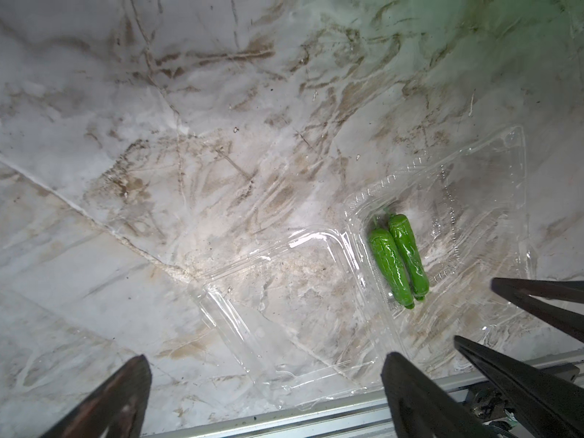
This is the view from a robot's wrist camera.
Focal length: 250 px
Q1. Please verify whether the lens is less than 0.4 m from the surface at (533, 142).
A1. Yes

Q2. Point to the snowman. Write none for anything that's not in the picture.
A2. none

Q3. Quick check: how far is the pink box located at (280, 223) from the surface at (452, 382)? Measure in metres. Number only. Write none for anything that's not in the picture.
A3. none

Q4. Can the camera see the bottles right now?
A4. No

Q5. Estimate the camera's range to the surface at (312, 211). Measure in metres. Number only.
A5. 0.215

